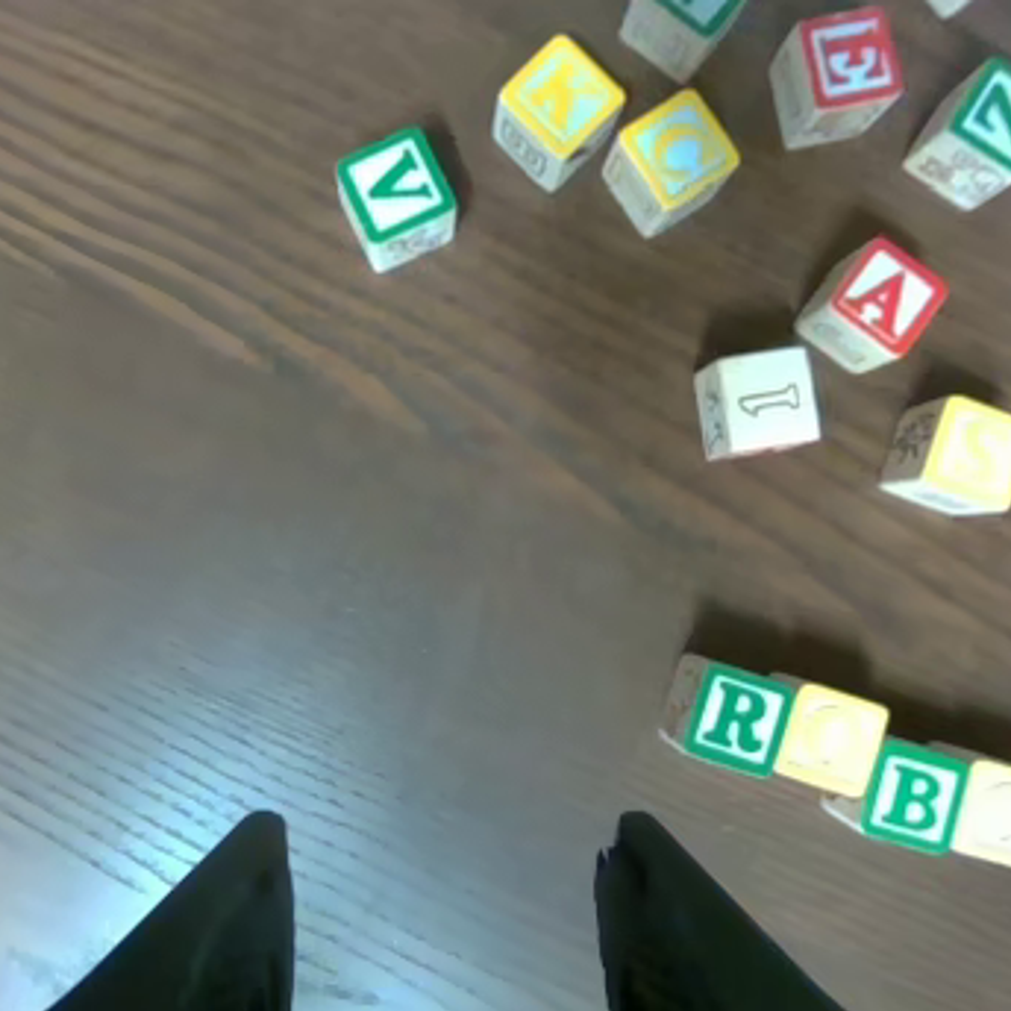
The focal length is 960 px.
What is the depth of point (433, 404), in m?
0.329
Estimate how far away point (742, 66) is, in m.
0.334
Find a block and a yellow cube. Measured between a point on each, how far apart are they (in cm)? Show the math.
Block: pixel (559, 101), depth ≈ 30.1 cm
Yellow cube: pixel (1009, 803), depth ≈ 29.8 cm
Gap in the image plane ≈ 26.3 cm
Depth gap = 30.1 - 29.8 = 0.3 cm
Distance = √(gap in the image plane² + depth gap²) = √(26.3² + 0.3²) = 26.3 cm
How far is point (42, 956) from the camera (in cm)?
32.3
